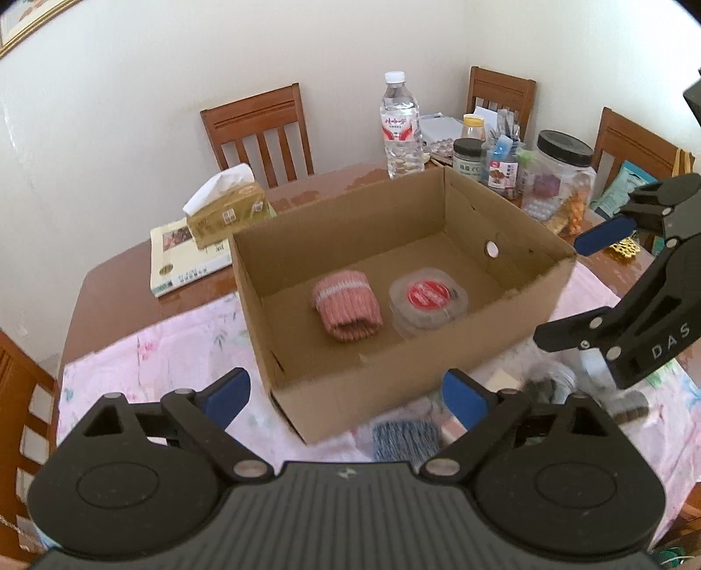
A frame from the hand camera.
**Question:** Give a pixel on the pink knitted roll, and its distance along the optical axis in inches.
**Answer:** (348, 307), 13.3 in

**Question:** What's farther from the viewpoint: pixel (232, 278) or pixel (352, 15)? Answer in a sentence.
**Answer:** Of pixel (232, 278) and pixel (352, 15), the one farther from the camera is pixel (352, 15).

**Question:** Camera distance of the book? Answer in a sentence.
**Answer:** The image puts the book at a depth of 18.5 in.

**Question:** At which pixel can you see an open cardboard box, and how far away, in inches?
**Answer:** (394, 386), 9.5 in

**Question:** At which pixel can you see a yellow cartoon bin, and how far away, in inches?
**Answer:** I can't tell, because I don't see any yellow cartoon bin.

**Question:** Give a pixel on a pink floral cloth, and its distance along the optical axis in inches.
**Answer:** (175, 350), 14.3 in

